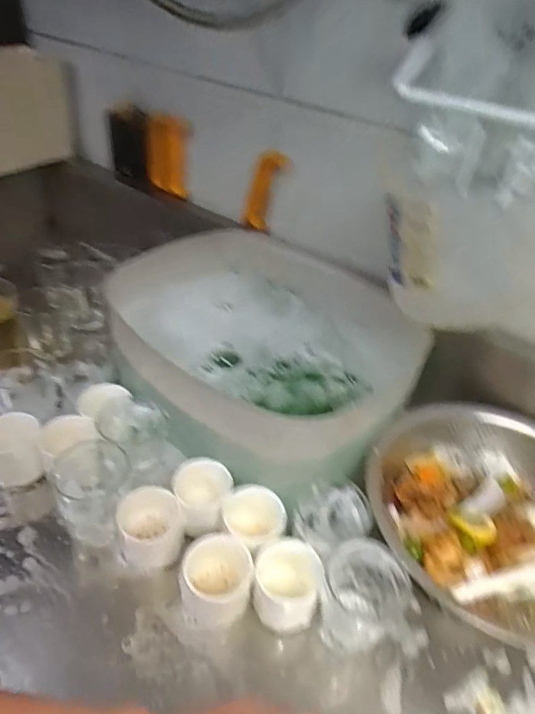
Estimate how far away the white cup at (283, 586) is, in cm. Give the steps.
Edges: (288, 537), (288, 634)
Actual size ~ 9.9 cm
Size in the image = 634 - 537 = 97 px
Focal length ~ 500 px
Distance = focal length * actual size / size in the image = 500 * 9.9 / 97 = 51.0 cm
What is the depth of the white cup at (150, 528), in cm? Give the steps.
Edges: (150, 486), (150, 571)
Actual size ~ 9.3 cm
Size in the image = 571 - 486 = 85 px
Distance = focal length * actual size / size in the image = 500 * 9.3 / 85 = 54.7 cm
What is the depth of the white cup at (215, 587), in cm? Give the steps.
Edges: (215, 533), (215, 629)
Actual size ~ 9.7 cm
Size in the image = 629 - 533 = 96 px
Distance = focal length * actual size / size in the image = 500 * 9.7 / 96 = 50.5 cm
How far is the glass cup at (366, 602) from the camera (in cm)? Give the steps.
Edges: (363, 538), (363, 652)
Actual size ~ 11.1 cm
Size in the image = 652 - 538 = 114 px
Distance = focal length * actual size / size in the image = 500 * 11.1 / 114 = 48.7 cm
